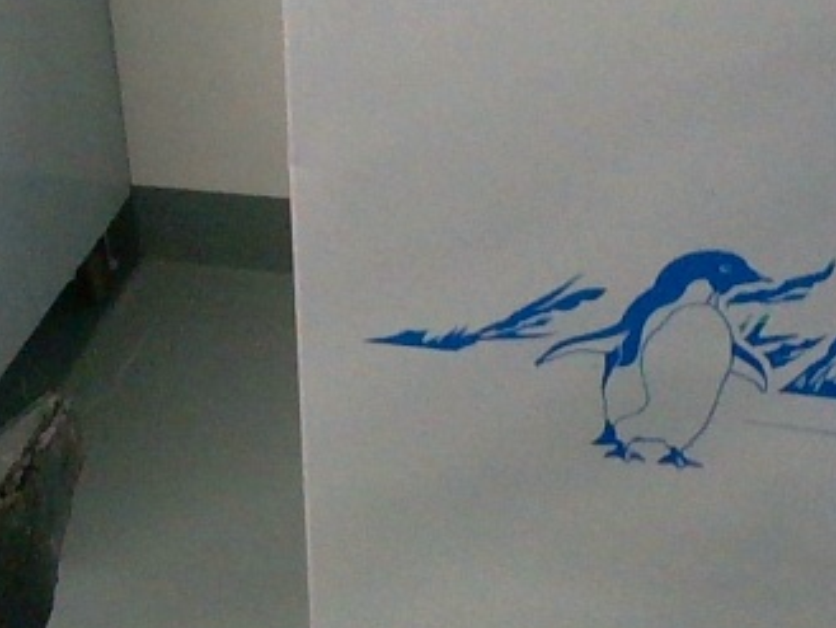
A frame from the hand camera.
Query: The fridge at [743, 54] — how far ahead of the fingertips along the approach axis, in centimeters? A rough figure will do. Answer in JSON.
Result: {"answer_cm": 30}
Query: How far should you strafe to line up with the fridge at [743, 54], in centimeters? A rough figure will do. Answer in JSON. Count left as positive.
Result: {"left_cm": -13}
